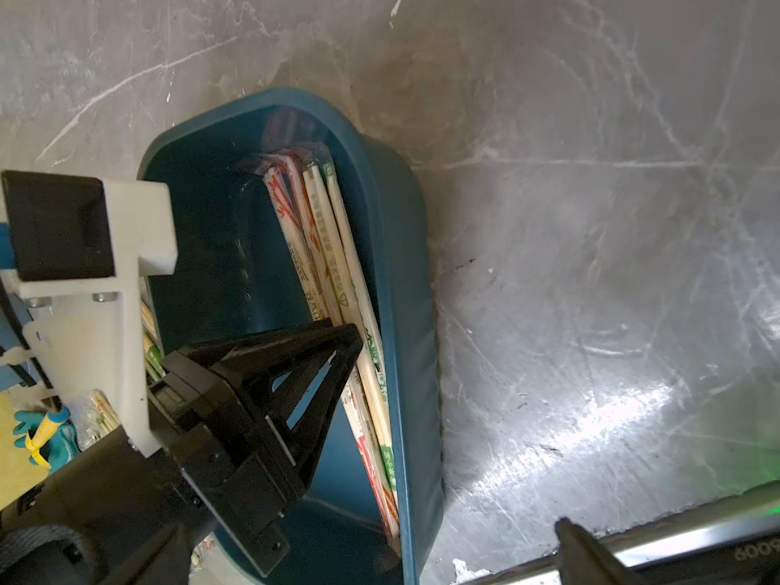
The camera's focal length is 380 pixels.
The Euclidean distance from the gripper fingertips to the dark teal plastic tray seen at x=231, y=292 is 7.4 inches.
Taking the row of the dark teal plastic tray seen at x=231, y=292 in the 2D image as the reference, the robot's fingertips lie below it.
